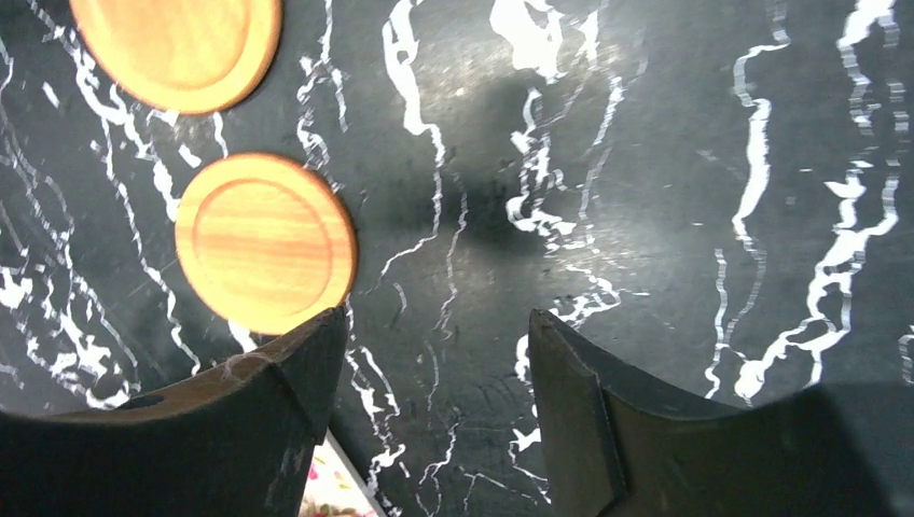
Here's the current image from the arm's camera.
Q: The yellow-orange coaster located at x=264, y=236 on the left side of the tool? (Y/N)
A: Y
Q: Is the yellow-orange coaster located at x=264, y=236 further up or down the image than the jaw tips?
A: The yellow-orange coaster located at x=264, y=236 is further up in the image.
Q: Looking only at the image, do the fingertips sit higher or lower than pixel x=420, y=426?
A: In the image, the fingertips appear higher than pixel x=420, y=426.
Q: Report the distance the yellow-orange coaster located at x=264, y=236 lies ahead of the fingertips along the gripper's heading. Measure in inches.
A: 2.8 inches in the pointing direction.
